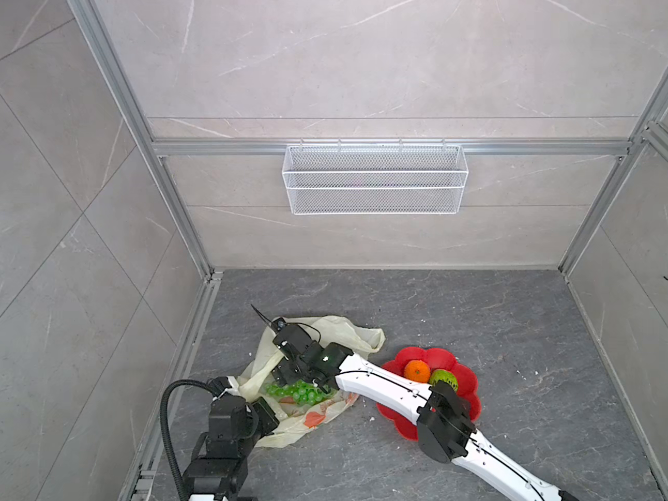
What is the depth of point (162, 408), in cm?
58.4
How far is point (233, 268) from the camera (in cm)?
123.7
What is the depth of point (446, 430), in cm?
64.1
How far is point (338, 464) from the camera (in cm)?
84.7
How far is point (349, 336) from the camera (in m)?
0.901
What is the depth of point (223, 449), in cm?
61.2
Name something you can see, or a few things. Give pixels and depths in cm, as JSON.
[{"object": "aluminium frame rail", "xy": [212, 277], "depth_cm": 124.3}]
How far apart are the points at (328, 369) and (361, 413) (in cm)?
25.8
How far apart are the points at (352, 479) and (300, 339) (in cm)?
33.7
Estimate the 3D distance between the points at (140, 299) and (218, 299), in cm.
25.0
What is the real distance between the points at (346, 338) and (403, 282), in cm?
37.1
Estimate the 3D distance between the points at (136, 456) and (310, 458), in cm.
43.0
